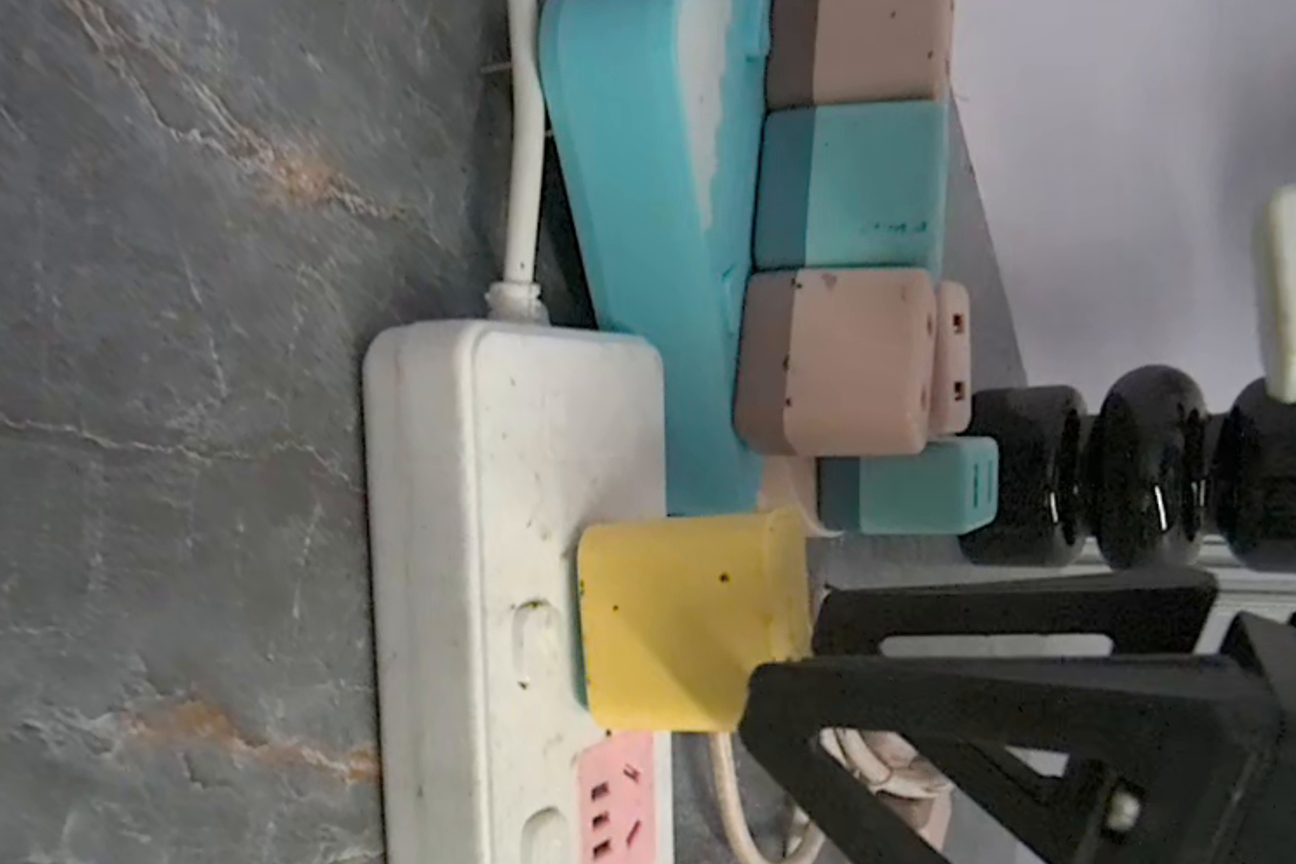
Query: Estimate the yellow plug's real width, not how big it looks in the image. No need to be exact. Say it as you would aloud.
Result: forty-six millimetres
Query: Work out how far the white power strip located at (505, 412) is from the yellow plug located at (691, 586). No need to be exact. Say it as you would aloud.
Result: forty-nine millimetres
